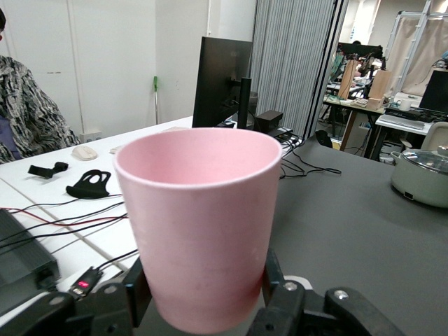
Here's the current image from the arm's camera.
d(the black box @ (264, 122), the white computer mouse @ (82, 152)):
817 millimeters
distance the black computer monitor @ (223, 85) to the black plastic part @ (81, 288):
798 millimeters
